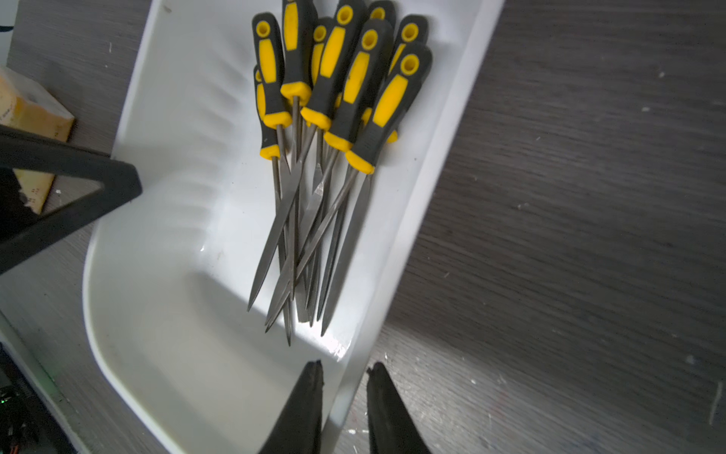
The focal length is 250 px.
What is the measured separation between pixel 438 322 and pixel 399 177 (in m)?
0.08

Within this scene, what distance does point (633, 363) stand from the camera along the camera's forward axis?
0.11 m

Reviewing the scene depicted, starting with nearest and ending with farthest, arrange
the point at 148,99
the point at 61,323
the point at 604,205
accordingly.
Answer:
the point at 604,205
the point at 148,99
the point at 61,323

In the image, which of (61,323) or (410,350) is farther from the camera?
(61,323)

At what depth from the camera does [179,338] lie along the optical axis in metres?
0.16

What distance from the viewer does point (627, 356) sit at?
0.11m

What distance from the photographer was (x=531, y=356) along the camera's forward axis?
0.398 ft

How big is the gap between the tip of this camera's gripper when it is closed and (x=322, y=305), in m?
0.06

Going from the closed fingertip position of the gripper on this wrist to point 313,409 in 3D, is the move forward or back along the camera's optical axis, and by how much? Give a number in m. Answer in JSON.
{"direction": "back", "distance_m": 0.019}

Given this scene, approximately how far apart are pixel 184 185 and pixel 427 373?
7.23 inches

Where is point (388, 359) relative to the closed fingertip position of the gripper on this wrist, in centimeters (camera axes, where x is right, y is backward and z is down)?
(2.2, -5.1, 2.0)

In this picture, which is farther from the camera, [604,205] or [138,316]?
[138,316]

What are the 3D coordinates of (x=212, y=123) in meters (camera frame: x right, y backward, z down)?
(-0.091, -0.170, -0.066)

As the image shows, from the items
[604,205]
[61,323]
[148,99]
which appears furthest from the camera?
[61,323]

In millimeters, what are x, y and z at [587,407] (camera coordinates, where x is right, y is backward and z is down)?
(106, -113, 74)

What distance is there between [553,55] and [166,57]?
0.20 metres

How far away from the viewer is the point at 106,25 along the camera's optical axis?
267 millimetres

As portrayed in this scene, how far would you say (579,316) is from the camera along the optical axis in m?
0.12

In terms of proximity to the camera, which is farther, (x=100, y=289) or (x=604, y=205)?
(x=100, y=289)

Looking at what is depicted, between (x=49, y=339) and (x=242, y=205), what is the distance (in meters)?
0.32

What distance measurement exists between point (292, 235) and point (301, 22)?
0.351 ft

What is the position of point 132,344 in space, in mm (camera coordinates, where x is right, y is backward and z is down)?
(-124, -145, 61)

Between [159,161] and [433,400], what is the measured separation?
0.662ft

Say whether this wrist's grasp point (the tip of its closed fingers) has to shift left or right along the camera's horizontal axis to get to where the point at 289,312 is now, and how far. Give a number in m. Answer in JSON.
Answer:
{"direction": "left", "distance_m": 0.039}

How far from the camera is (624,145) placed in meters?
0.11

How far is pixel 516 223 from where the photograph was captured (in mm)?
126

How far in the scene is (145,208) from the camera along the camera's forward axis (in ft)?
0.50
